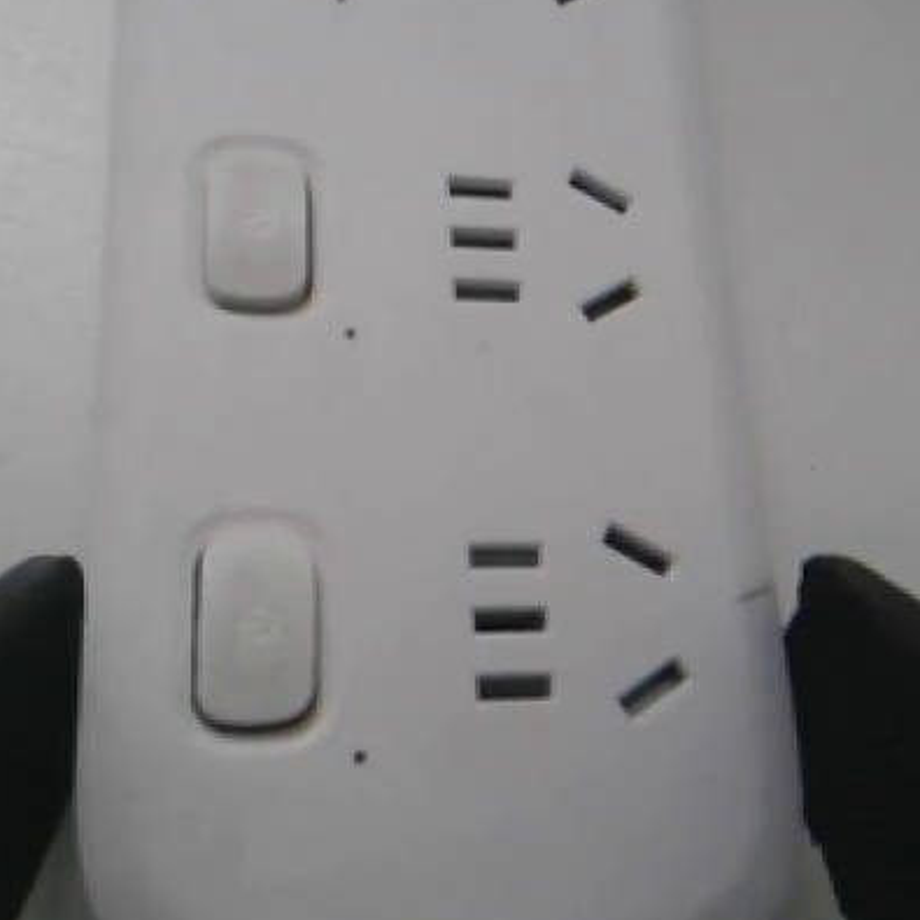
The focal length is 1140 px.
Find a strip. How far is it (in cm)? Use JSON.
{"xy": [415, 411], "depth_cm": 11.7}
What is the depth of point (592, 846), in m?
0.107
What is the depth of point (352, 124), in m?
0.127
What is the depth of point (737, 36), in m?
0.175
